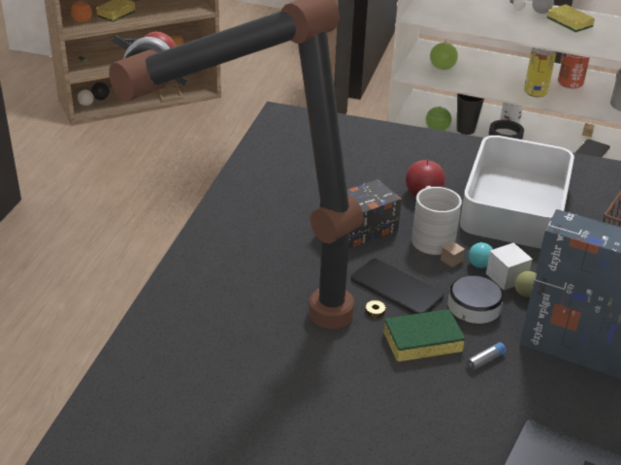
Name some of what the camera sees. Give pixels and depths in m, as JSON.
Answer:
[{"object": "bin", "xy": [515, 187], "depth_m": 1.816}, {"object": "can", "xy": [475, 299], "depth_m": 1.498}]

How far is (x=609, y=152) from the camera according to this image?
2.687 metres

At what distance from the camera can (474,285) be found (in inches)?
60.10

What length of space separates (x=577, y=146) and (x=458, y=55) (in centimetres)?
42.9

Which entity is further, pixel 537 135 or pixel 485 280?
pixel 537 135

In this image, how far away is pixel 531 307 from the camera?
1422 millimetres

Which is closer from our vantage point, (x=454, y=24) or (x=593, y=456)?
(x=593, y=456)

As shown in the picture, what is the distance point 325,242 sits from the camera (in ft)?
4.562

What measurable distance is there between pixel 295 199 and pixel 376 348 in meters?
0.414

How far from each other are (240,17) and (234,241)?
2.678 meters

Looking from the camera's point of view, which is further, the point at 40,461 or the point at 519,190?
the point at 519,190

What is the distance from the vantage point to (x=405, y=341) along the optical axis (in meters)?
1.425

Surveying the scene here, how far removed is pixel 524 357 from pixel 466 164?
21.40 inches

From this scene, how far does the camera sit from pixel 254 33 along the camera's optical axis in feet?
4.086

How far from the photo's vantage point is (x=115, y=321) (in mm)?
2567

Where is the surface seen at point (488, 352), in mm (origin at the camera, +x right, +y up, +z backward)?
(266, -179, -1428)

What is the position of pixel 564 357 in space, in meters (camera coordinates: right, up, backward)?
(0.383, -0.190, -1.444)

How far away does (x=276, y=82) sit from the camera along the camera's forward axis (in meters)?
3.684
